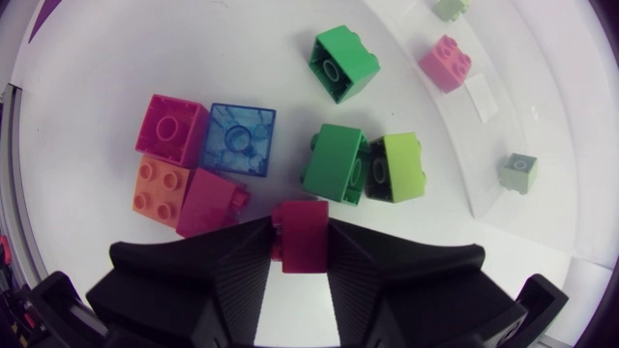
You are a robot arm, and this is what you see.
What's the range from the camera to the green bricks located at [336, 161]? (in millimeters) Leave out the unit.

90

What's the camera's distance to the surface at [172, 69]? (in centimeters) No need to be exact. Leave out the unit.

12

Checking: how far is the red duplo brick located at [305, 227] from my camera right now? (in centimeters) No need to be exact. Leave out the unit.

9

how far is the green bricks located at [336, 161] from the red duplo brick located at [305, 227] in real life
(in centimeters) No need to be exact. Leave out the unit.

3

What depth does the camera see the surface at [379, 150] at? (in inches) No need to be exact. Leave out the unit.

4

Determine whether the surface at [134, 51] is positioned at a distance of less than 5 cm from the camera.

No

